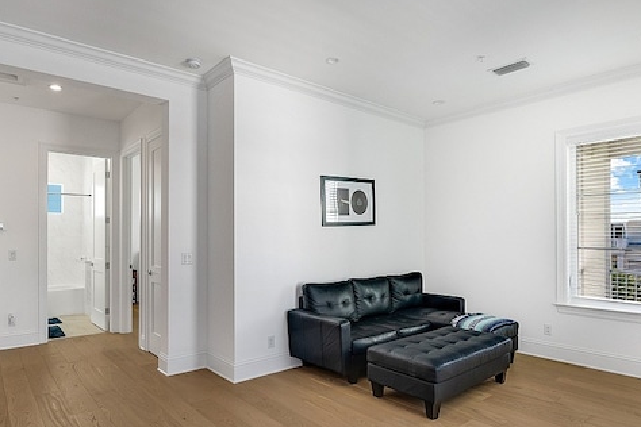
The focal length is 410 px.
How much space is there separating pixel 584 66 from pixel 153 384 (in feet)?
15.8

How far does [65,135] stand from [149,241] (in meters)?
1.89

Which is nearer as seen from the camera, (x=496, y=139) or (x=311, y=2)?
(x=311, y=2)

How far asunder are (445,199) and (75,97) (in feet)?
15.1

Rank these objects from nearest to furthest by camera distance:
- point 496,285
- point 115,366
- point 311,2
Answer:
point 311,2 < point 115,366 < point 496,285

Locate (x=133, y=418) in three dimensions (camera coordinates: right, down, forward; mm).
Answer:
(-1343, 1467, 2772)

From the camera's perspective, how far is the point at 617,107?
4.20m

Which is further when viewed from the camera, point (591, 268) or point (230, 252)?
point (591, 268)

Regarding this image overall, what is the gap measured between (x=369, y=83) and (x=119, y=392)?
3721 mm

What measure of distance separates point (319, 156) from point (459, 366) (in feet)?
7.96

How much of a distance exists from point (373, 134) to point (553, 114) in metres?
1.87

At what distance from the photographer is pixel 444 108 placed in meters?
5.20

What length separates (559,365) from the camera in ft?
13.9

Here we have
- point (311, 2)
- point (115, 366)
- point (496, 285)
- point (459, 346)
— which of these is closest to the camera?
point (311, 2)

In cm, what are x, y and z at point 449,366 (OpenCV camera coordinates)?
(91, 110, 297)

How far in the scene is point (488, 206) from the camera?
5072 mm

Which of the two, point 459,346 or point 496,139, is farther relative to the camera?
point 496,139

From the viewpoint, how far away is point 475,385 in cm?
347

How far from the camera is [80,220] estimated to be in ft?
23.0

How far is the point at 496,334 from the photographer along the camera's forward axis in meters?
3.85

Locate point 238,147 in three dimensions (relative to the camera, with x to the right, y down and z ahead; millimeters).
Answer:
(-747, -586, 3681)

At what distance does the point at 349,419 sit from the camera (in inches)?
114

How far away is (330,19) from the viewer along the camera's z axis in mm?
3033
